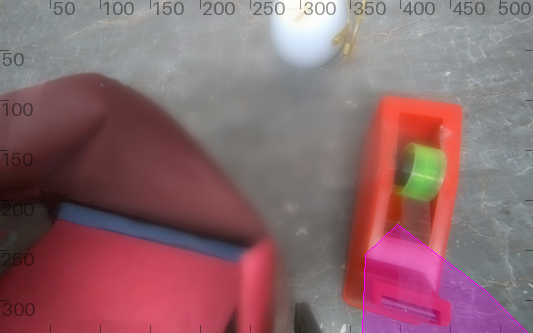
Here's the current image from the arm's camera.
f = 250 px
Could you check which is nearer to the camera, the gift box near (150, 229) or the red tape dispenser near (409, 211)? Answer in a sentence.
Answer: That would be the gift box.
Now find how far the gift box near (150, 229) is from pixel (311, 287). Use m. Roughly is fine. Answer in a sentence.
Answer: I get 0.15 m.
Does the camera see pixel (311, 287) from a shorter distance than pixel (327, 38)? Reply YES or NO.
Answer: YES
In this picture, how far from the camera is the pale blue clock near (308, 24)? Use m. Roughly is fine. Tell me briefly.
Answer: Maybe 0.26 m.
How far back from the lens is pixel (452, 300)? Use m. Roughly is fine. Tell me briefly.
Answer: Close to 0.19 m.
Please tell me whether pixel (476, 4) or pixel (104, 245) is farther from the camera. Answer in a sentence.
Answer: Pixel (476, 4) is more distant.
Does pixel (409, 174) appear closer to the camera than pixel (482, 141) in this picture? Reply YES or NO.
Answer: YES
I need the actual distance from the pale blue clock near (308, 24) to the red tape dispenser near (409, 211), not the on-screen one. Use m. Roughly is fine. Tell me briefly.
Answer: 0.20 m
